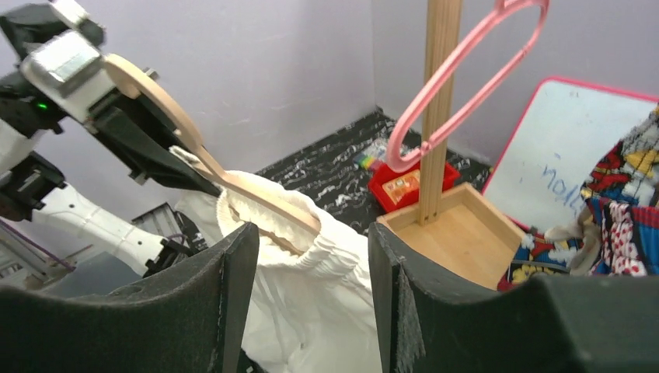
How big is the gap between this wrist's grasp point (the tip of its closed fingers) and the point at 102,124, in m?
0.234

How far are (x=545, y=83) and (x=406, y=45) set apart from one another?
0.383 m

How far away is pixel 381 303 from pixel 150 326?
0.250 feet

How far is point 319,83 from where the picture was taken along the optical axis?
99.2 centimetres

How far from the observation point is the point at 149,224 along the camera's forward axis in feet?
2.855

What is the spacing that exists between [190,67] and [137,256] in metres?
0.440

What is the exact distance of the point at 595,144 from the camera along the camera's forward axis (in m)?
0.619

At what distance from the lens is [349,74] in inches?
40.92

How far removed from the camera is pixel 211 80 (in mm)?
811

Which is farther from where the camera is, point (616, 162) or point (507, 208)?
point (507, 208)

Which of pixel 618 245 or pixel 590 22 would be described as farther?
pixel 590 22

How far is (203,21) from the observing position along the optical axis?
0.734m

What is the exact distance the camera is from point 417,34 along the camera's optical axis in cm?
88.4

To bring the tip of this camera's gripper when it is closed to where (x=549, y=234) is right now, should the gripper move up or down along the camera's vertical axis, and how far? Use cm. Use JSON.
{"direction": "down", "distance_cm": 3.7}

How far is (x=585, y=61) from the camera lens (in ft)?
2.038

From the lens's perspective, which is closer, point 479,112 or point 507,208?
point 507,208

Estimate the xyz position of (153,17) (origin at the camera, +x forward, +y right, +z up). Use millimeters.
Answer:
(678, -359, 351)

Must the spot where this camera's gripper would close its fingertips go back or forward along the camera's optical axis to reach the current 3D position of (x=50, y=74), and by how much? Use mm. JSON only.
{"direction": "forward", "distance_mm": 87}

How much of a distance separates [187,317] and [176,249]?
60.2 cm

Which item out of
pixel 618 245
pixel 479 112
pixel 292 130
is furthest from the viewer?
pixel 292 130

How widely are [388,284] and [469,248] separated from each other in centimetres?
66.0

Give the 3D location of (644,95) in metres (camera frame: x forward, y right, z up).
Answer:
(0.580, 0.547, 0.165)

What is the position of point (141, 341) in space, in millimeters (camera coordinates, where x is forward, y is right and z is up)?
(55, -31, -25)

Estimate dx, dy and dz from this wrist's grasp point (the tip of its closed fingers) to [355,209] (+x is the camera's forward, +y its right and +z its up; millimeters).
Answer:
(672, 69, -29)

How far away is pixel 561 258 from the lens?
0.603m

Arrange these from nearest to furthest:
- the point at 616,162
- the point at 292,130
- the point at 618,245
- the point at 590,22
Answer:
the point at 618,245 < the point at 616,162 < the point at 590,22 < the point at 292,130
